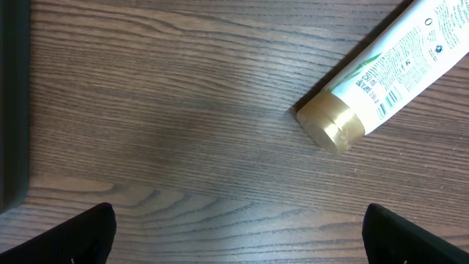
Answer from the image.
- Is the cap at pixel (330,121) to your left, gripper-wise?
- No.
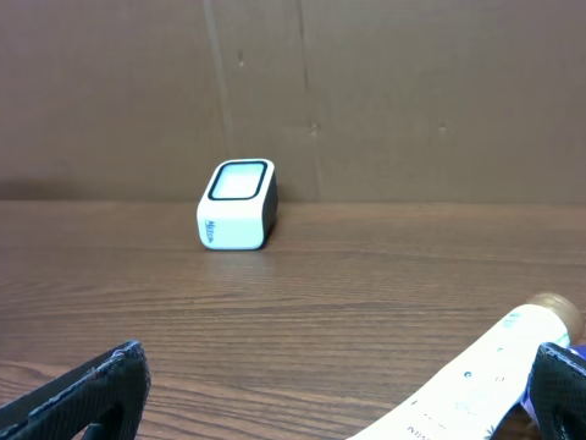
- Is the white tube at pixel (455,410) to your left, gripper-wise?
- No.
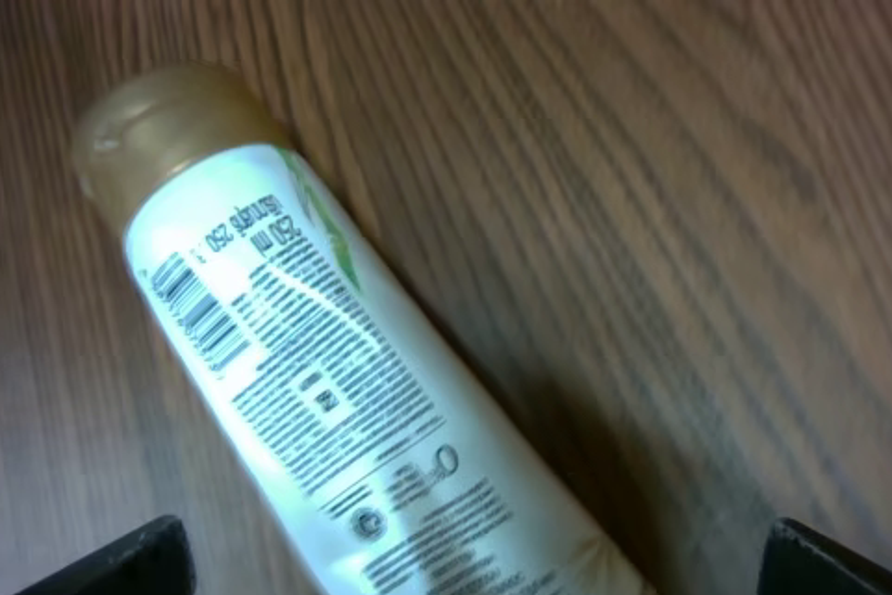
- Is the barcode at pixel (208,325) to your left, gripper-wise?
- Yes.
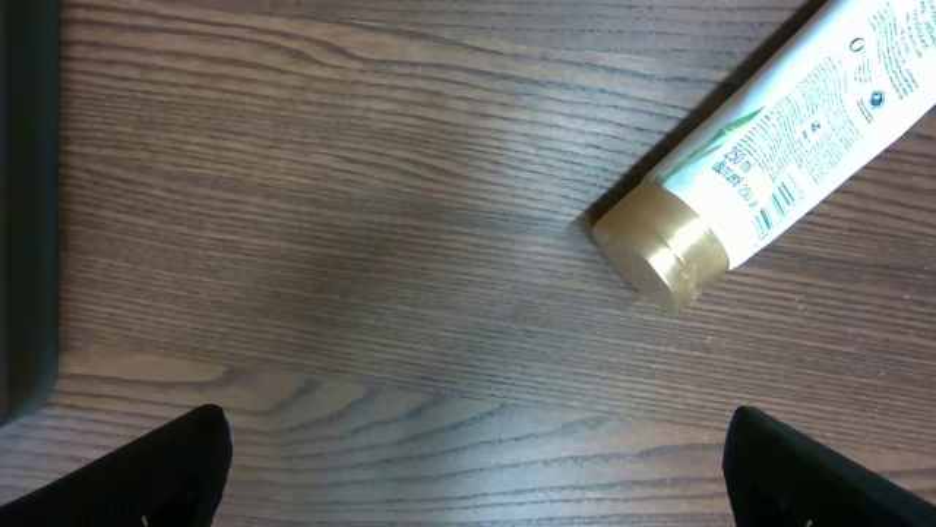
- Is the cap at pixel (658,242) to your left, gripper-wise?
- No.
